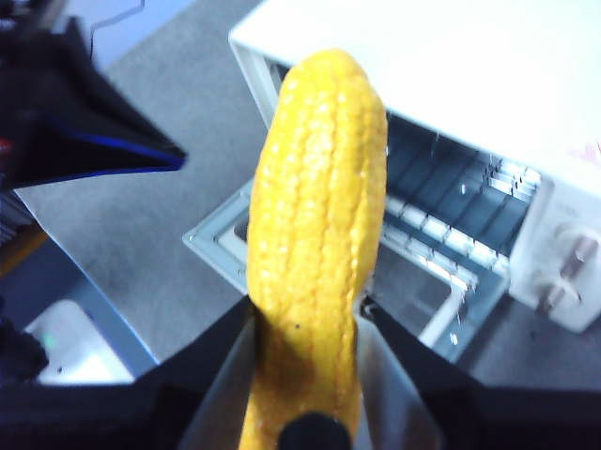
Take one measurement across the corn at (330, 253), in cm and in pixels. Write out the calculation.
Physical size ≈ 3.6 cm
Edge pixels: (248, 244), (376, 259)
Apparent size = √((376 − 248)² + (259 − 244)²) = 129 px
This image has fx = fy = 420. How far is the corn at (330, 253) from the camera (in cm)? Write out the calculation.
Distance = focal length × physical size / apparent size = 420 × 3.6 / 129 = 11.7 cm
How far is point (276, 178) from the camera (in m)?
0.111
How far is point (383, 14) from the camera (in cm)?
35.8
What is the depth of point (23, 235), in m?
1.676
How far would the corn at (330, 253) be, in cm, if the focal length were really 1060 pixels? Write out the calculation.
Distance = focal length × physical size / apparent size = 1060 × 3.6 / 129 = 29.6 cm
